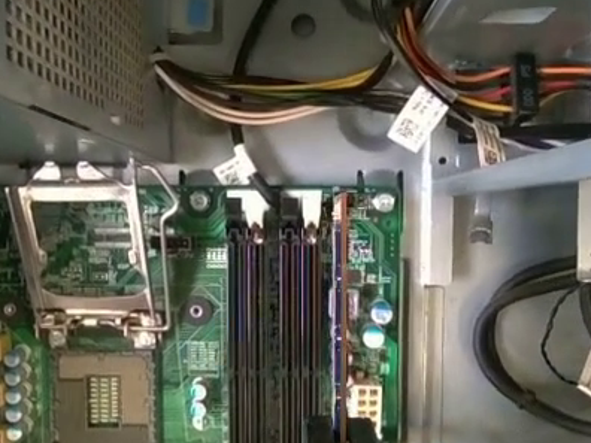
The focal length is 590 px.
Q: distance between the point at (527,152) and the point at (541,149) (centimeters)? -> 0.6 cm.
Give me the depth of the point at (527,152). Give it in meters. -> 0.213 m.
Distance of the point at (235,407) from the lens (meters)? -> 0.228 m.
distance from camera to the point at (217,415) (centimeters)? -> 23.4 cm.
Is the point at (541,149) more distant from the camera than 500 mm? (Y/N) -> N.
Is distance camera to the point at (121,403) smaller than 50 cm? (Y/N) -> Y.
